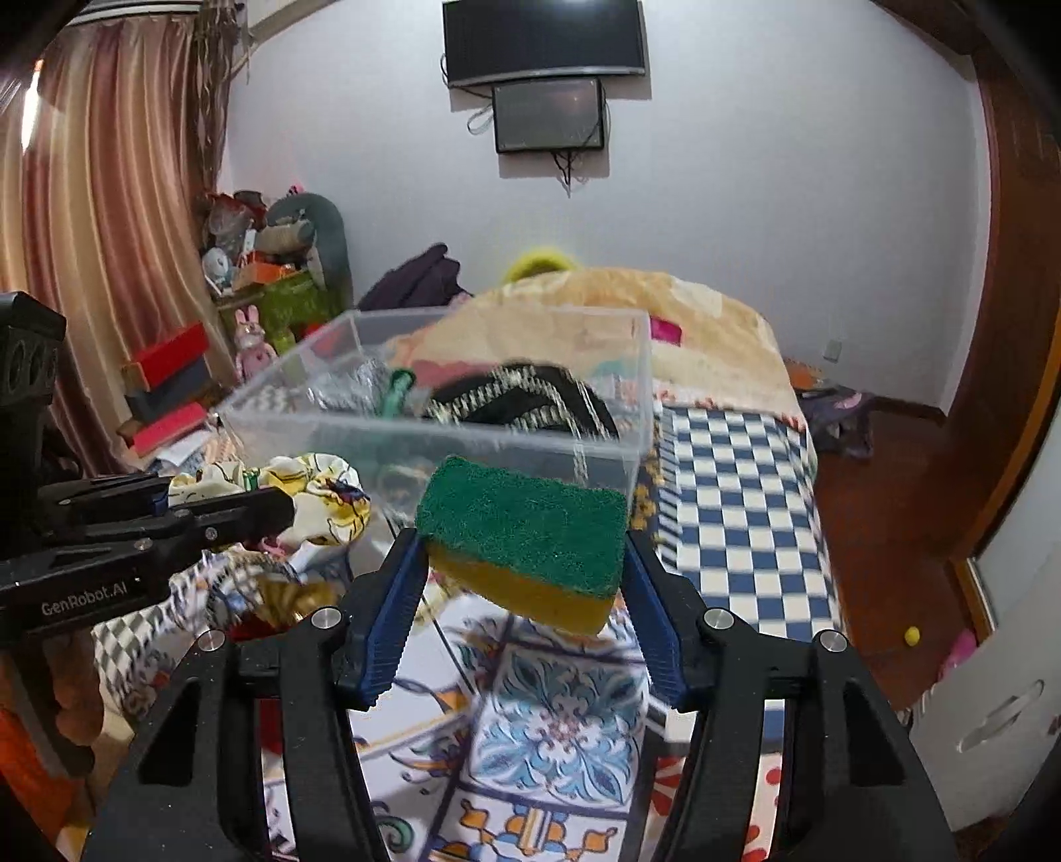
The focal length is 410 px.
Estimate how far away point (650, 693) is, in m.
0.140
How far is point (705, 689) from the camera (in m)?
0.060
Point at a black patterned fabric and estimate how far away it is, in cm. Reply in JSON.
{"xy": [524, 398], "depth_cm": 21.2}
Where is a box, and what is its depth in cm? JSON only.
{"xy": [597, 458], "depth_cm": 15.9}
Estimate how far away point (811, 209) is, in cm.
108.2
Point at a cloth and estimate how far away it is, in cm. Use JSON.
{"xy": [312, 491], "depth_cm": 16.0}
